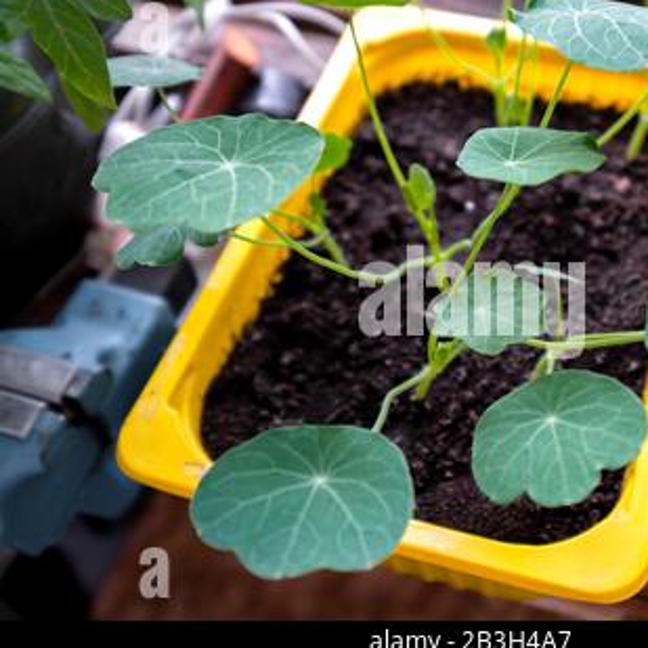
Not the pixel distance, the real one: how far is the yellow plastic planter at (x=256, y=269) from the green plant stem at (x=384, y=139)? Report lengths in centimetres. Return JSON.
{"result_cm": 5.9}

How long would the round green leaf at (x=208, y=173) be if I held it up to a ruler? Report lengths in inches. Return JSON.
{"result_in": 2.0}

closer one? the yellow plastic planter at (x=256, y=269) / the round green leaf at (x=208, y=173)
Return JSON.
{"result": "round green leaf"}

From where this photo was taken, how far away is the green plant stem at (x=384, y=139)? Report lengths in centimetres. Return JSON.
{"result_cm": 39.7}

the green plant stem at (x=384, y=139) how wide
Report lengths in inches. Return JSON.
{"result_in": 0.1}

